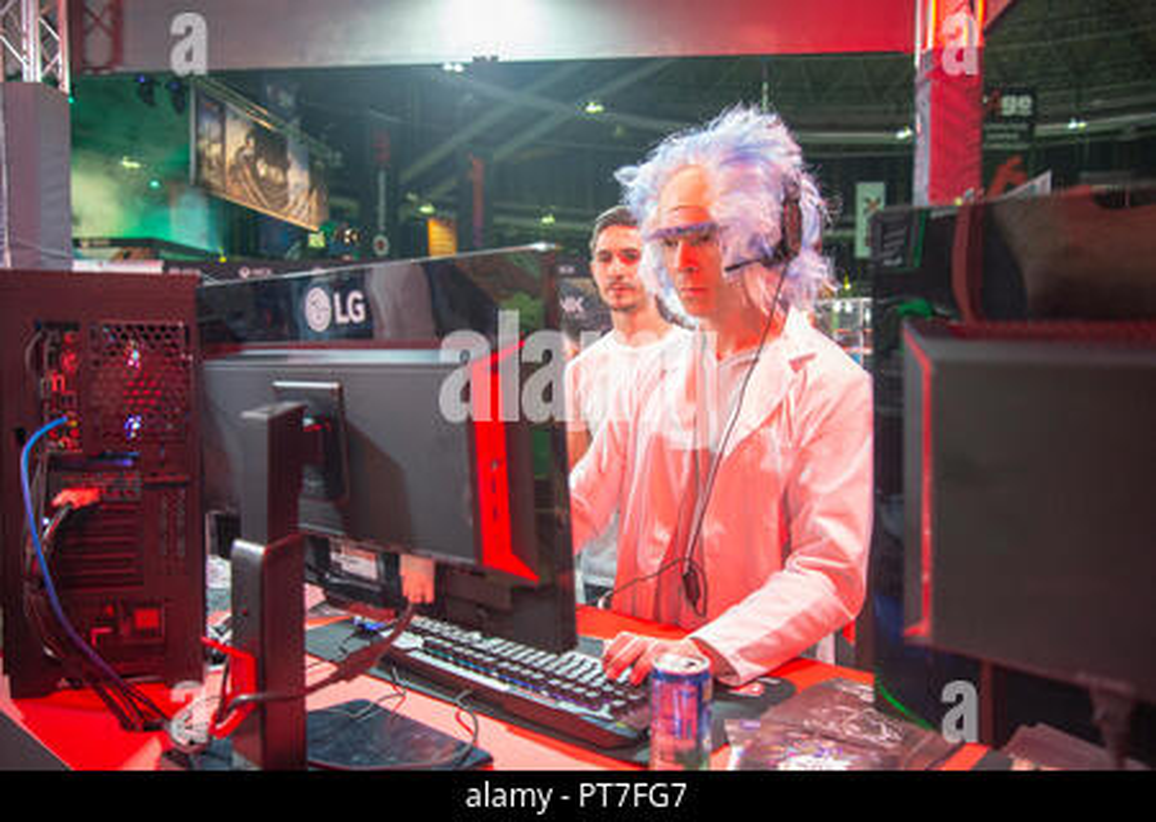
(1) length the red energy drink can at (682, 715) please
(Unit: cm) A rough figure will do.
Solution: close to 12 centimetres
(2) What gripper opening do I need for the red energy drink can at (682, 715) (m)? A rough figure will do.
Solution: About 0.06 metres.
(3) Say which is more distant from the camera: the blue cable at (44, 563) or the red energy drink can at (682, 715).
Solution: Probably the blue cable.
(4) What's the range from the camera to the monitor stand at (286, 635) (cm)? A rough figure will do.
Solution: I'd say 105 centimetres.
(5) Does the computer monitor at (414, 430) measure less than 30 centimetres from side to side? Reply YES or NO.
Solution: NO
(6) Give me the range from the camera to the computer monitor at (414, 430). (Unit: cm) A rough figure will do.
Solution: Its depth is about 106 centimetres.
